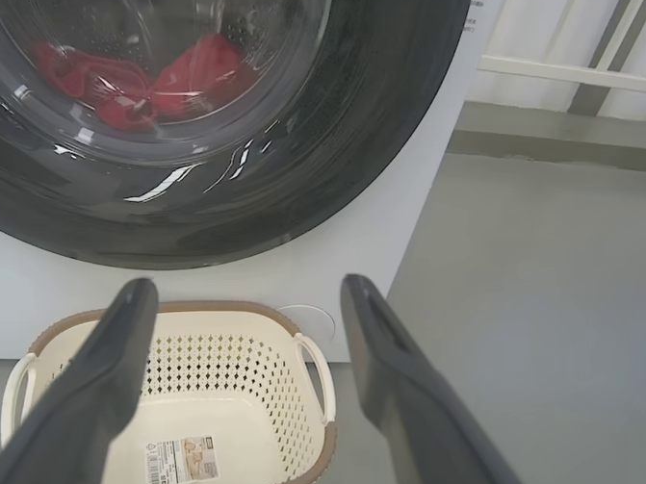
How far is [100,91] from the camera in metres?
0.43

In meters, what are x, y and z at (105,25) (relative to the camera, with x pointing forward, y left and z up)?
(0.406, 0.203, 0.204)

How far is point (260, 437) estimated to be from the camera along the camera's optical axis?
542mm

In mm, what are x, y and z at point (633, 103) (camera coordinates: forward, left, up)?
(1449, -874, 396)

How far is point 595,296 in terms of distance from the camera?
0.89m

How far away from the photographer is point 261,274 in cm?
51.4

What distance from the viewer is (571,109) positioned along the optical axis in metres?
1.47

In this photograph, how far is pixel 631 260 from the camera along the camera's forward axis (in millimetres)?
1003

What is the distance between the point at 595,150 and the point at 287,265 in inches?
45.39

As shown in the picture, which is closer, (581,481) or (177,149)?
(177,149)

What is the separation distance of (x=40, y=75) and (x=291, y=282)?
33.1 centimetres

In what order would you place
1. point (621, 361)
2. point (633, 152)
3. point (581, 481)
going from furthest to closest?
point (633, 152) > point (621, 361) > point (581, 481)

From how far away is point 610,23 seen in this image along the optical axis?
4.230 ft

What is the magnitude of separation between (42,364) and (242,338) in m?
0.21

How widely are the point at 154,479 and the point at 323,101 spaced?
0.41m

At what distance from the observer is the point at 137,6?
0.40 meters

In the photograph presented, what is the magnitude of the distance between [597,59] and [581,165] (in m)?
0.30

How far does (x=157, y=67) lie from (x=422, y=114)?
0.25m

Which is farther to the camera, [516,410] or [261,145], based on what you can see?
[516,410]

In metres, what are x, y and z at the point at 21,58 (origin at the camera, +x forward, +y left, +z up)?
(0.383, 0.273, 0.168)

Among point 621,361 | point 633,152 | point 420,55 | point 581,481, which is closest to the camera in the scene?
point 420,55

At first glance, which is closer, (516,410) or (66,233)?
(66,233)

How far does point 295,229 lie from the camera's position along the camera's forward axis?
1.381 ft
